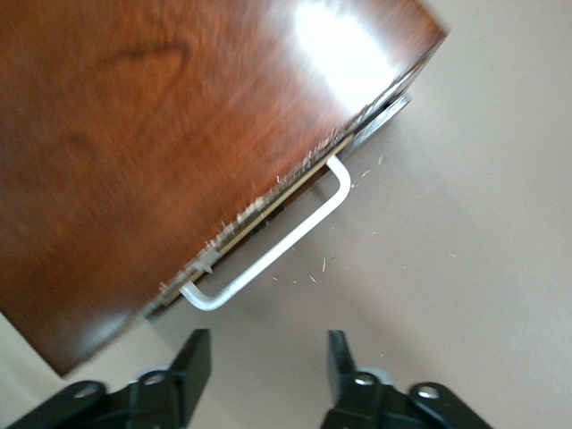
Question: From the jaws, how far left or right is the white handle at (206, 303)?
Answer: Left by 58 mm

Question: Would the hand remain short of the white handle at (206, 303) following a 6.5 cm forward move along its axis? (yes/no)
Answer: Yes

